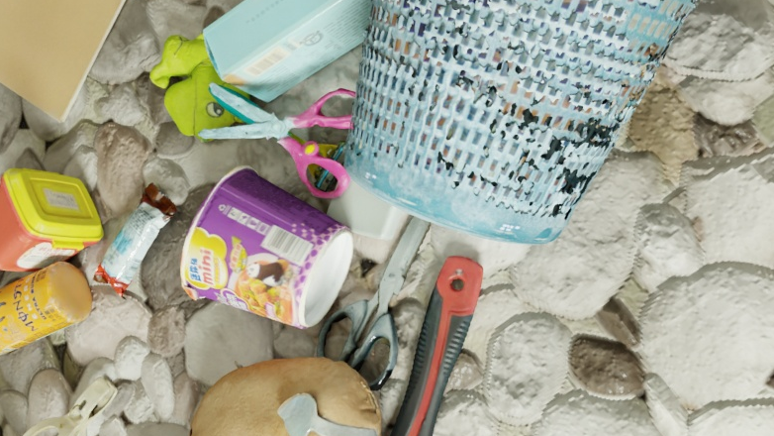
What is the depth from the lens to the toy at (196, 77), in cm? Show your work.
Edge pixels: (169, 37), (238, 124)
Physical size parallel to the image plane ≈ 9.6 cm
Size in the image = √((238 − 169)² + (124 − 37)²) = 111 px
Focal length ≈ 910 px
Distance from the camera = focal length × physical size ÷ size in the image = 910 × 9.6 ÷ 111 = 78.7 cm
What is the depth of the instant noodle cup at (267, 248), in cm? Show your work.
Edge pixels: (194, 217), (333, 302)
Physical size parallel to the image plane ≈ 12.5 cm
Size in the image = √((333 − 194)² + (302 − 217)²) = 163 px
Distance from the camera = focal length × physical size ÷ size in the image = 910 × 12.5 ÷ 163 = 69.8 cm
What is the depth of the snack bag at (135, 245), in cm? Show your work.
Edge pixels: (163, 193), (106, 284)
Physical size parallel to the image plane ≈ 9.5 cm
Size in the image = √((163 − 106)² + (284 − 193)²) = 107 px
Distance from the camera = focal length × physical size ÷ size in the image = 910 × 9.5 ÷ 107 = 80.8 cm
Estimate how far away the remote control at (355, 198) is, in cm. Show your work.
Edge pixels: (342, 74), (394, 240)
Physical size parallel to the image plane ≈ 13.3 cm
Size in the image = √((394 − 342)² + (240 − 74)²) = 174 px
Distance from the camera = focal length × physical size ÷ size in the image = 910 × 13.3 ÷ 174 = 69.6 cm
